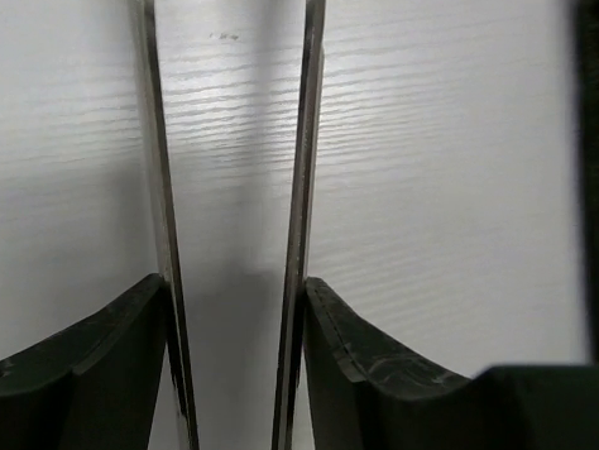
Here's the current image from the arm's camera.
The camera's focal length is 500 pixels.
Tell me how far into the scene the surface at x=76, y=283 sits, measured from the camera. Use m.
Approximately 0.158 metres.

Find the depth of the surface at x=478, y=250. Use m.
Approximately 0.193 metres.

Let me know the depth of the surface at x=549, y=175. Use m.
Approximately 0.197 metres.

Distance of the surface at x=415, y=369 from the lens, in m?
Approximately 0.080 metres.

